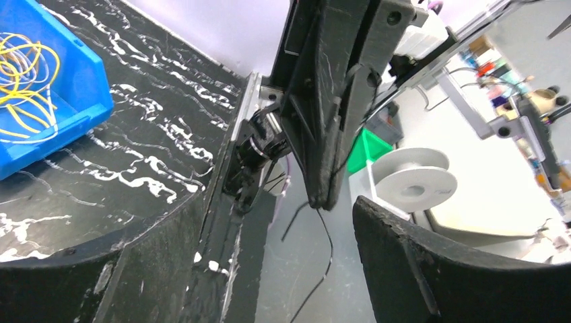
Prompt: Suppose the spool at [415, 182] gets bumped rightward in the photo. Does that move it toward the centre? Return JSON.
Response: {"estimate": "no"}

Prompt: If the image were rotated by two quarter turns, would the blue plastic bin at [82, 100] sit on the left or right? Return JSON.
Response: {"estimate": "right"}

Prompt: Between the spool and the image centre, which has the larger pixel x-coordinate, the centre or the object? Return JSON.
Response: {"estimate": "the object"}

